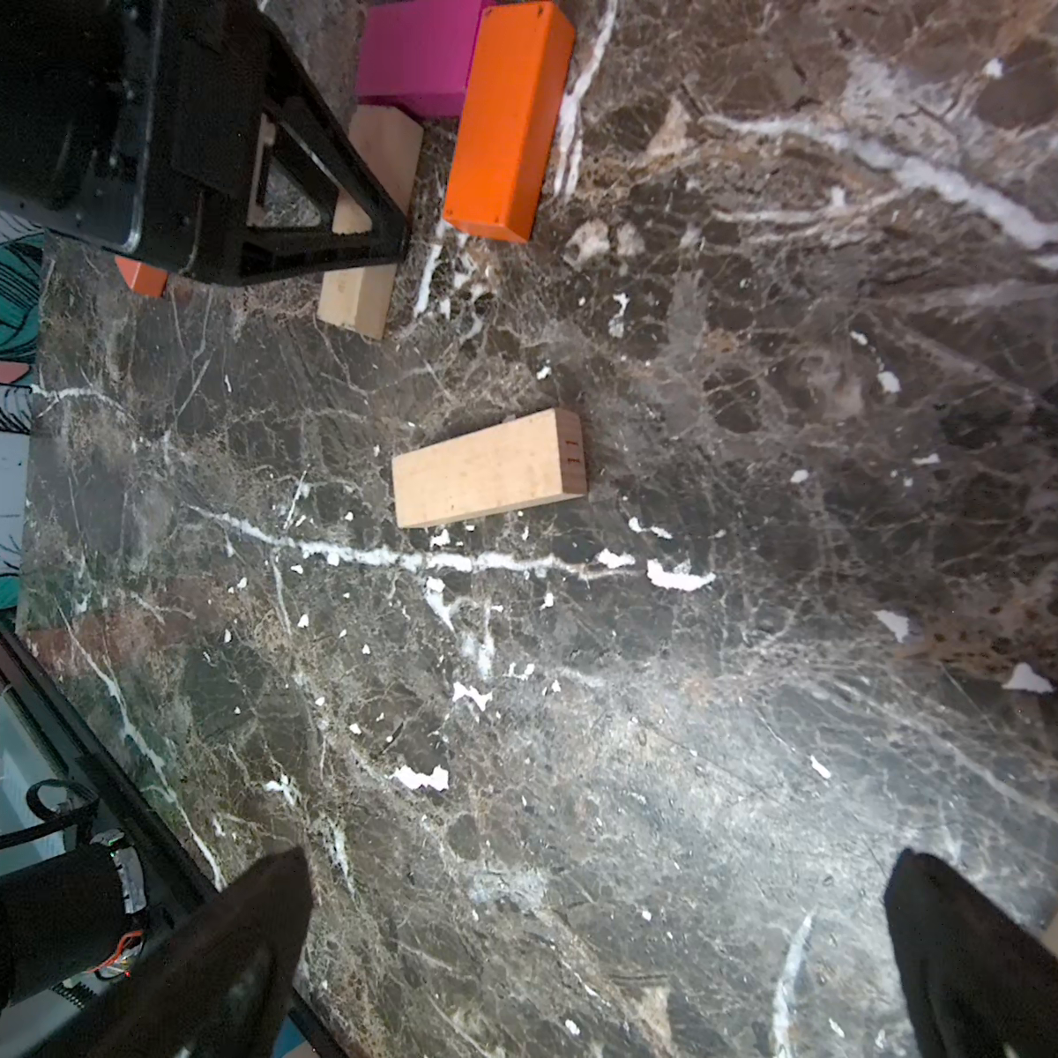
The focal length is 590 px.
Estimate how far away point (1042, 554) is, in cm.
12.9
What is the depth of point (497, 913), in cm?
21.6
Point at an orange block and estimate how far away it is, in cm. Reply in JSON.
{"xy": [521, 60], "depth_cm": 18.2}
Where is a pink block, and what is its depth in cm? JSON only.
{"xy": [420, 34], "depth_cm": 20.5}
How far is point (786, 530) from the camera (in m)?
0.158
